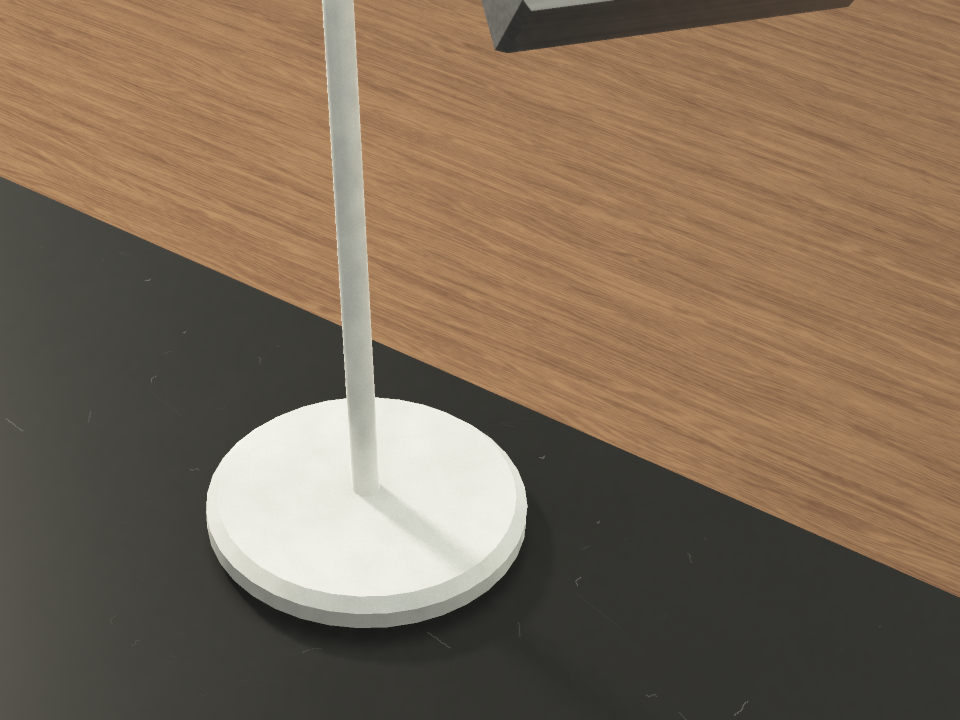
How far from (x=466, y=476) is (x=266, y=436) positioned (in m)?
0.09

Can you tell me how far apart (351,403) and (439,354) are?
1503mm

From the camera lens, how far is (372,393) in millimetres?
821

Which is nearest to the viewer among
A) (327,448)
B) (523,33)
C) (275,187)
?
(523,33)

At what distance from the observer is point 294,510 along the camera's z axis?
831 mm

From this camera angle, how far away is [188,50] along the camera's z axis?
2.87m

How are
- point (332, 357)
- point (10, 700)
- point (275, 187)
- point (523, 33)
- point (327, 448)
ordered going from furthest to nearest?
point (275, 187) > point (332, 357) > point (327, 448) > point (10, 700) > point (523, 33)

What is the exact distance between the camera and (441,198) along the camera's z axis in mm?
2590

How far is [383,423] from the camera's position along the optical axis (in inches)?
34.62

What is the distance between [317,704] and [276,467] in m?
0.12

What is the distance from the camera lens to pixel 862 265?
250.8cm

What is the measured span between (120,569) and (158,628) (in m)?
0.04

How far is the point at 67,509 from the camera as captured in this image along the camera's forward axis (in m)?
0.85

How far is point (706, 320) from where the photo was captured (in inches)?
94.49

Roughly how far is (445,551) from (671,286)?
166.7 cm

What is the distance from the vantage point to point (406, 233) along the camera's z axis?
2.52 m

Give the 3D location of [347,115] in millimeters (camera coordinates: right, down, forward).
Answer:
(-51, -95, 761)

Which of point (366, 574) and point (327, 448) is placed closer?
point (366, 574)

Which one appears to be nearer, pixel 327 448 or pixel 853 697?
pixel 853 697

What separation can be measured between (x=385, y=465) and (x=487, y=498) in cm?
4.9

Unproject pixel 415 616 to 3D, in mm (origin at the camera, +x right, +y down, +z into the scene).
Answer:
(-26, 104, 798)

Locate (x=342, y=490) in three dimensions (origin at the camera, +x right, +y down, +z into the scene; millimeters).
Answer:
(-59, 56, 843)

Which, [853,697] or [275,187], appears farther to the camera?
[275,187]
